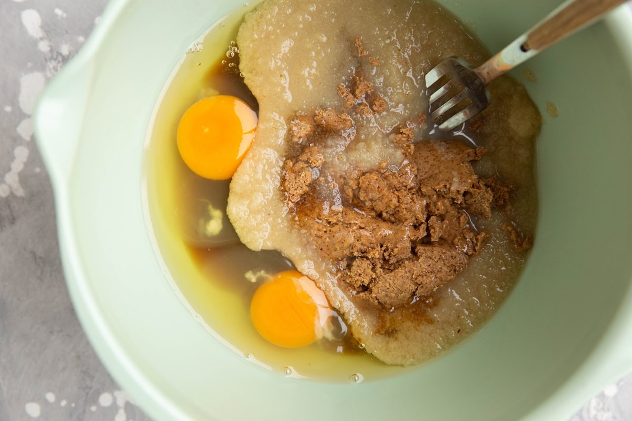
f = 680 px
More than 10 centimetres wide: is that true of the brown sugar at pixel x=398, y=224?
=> no
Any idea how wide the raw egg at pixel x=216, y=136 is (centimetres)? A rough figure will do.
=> around 4 centimetres
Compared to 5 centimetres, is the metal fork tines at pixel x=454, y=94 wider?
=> no
